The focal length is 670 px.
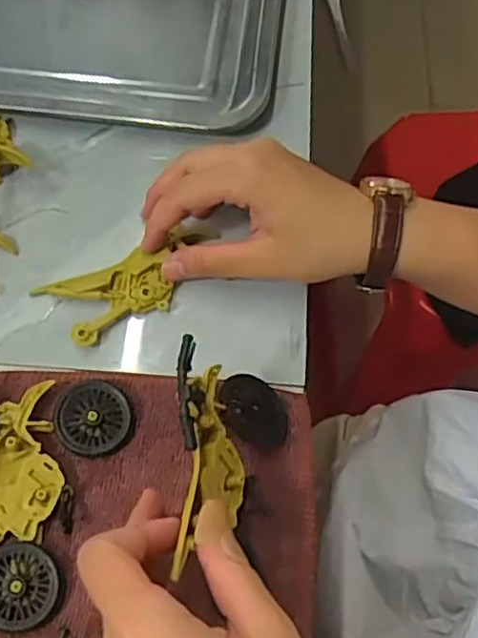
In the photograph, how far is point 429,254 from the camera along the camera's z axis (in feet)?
1.11

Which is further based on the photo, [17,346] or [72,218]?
[72,218]

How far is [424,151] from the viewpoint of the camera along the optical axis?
34.13 inches

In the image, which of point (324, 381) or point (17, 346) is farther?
point (324, 381)

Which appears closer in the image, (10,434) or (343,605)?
(10,434)

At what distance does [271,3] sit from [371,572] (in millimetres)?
380

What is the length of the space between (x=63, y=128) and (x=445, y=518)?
13.19 inches

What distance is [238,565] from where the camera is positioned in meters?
0.24

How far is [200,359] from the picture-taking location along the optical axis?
1.176ft

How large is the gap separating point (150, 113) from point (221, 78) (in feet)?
0.19

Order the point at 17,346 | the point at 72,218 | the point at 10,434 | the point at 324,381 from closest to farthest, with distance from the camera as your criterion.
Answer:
the point at 10,434, the point at 17,346, the point at 72,218, the point at 324,381

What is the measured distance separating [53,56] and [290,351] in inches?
10.10

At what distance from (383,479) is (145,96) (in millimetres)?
298

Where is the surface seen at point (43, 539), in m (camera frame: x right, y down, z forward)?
(-0.090, 0.101, 0.301)

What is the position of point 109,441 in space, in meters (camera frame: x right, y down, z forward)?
(-0.063, 0.060, 0.323)

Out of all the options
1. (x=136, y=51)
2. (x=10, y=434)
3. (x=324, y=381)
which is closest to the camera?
(x=10, y=434)

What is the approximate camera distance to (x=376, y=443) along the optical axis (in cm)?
47.7

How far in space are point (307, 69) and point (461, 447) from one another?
0.861 feet

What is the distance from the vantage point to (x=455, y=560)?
0.38 meters

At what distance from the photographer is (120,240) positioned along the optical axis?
38.9 cm

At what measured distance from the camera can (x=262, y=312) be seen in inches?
14.70

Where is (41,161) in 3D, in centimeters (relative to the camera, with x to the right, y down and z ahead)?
(-12.1, -9.6, 40.8)

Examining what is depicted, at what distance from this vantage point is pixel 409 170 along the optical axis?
0.88 meters
